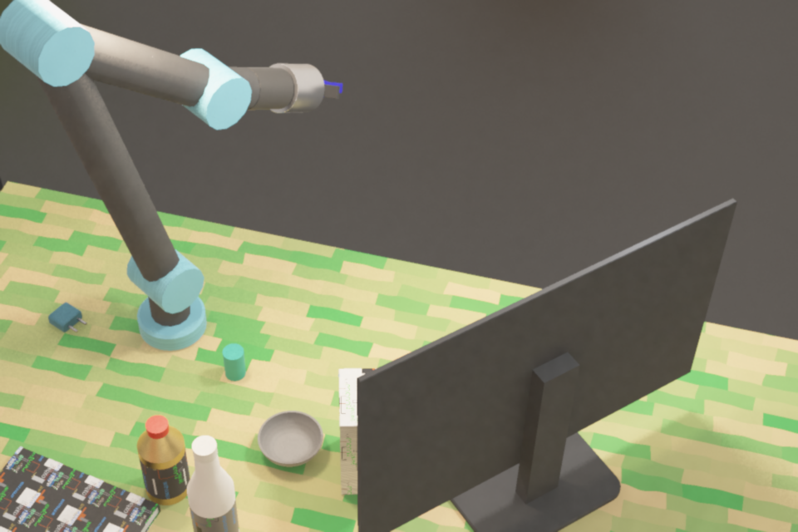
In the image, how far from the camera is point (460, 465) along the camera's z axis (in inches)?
70.05

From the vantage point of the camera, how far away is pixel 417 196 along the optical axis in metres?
3.252

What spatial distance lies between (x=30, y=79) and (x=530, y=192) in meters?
1.318

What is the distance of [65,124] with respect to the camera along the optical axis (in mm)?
1712

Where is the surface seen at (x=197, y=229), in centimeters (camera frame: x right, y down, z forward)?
(-33.2, -6.1, 226.8)

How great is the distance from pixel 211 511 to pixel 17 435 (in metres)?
0.396

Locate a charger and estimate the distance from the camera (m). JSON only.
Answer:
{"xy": [66, 317], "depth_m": 2.104}

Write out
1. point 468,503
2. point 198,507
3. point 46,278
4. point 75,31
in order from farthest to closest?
point 46,278
point 468,503
point 198,507
point 75,31

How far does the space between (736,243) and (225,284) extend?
1441 mm

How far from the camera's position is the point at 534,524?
1.878m

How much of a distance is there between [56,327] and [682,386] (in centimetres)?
95.4

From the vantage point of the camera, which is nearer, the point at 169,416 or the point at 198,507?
the point at 198,507

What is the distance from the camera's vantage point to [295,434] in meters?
1.982

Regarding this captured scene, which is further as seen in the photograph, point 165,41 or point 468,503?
point 165,41

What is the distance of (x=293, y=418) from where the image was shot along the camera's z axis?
198.3cm

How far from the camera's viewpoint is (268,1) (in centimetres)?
376.9

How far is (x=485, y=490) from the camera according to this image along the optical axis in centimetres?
191.4

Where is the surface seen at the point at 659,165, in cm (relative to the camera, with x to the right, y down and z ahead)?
(63.3, -24.3, 334.1)

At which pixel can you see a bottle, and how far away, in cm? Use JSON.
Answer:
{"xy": [163, 461], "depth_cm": 182.7}
